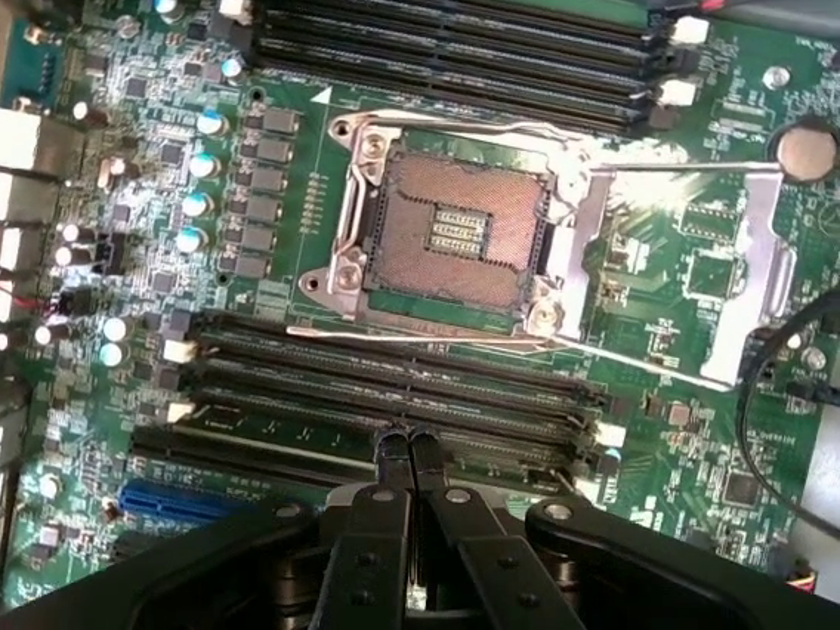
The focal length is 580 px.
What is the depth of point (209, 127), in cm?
19.8
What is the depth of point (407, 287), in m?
0.206
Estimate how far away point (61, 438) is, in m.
0.215
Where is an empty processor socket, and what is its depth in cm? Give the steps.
Pixel: (454, 231)
Opposite edges: (378, 217), (538, 245)
Size in the image = sqrt((538 - 378)^2 + (245 - 217)^2) = 162 px
Real size: about 5.7 cm
Distance from the camera = focal length * real size / size in the image = 580 * 5.7 / 162 = 20.4 cm
